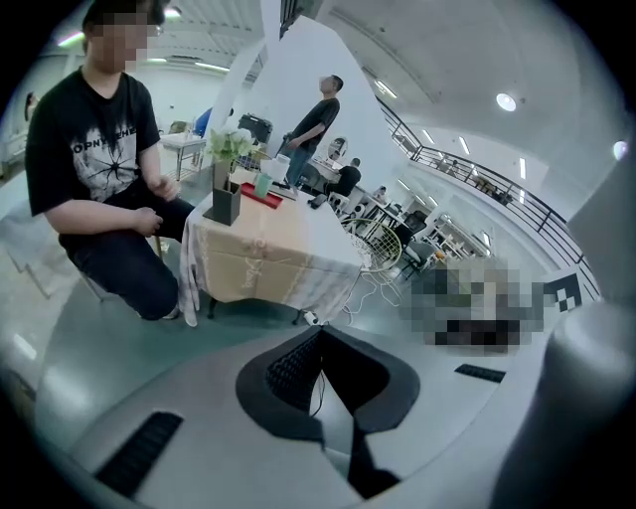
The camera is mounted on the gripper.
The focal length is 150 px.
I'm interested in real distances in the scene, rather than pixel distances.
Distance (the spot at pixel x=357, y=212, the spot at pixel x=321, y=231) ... 3.4 m
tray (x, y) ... x=266, y=199
